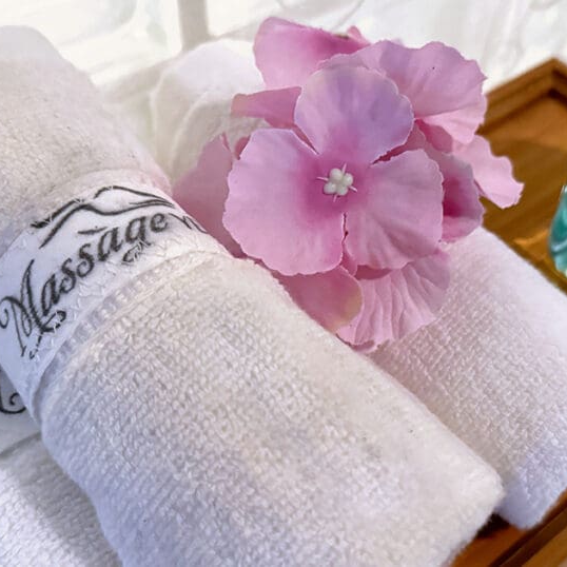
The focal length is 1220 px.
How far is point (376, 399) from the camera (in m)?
0.31
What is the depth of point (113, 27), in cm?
46.3
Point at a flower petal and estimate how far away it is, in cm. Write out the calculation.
Location: (430, 82)
Edges: (335, 56), (484, 113)
Apparent span = sqrt((484 - 335)**2 + (113 - 56)**2) = 160 px
Real span ~ 4.5 cm
Distance from the camera = focal length * real span / apparent span = 1220 * 4.5 / 160 = 34.3 cm
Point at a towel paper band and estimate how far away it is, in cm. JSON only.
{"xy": [78, 269], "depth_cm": 31.1}
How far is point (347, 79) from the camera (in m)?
0.33
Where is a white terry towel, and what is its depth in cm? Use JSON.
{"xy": [157, 345], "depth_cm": 30.3}
